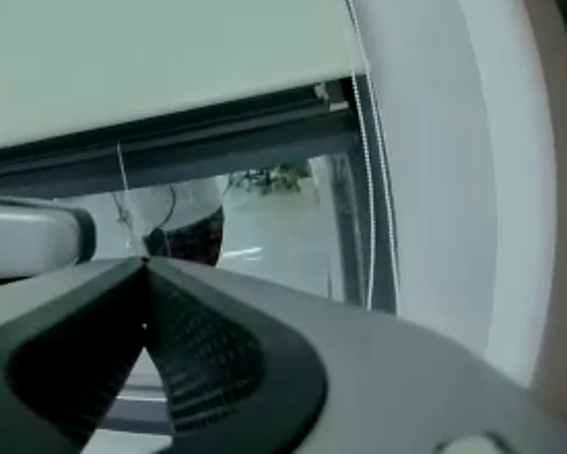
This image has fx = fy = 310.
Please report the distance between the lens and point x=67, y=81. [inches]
15.3in

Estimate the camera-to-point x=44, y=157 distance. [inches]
18.7in

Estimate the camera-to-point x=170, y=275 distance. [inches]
3.9in

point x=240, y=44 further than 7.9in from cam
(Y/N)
Y

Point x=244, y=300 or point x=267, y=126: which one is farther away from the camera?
point x=267, y=126

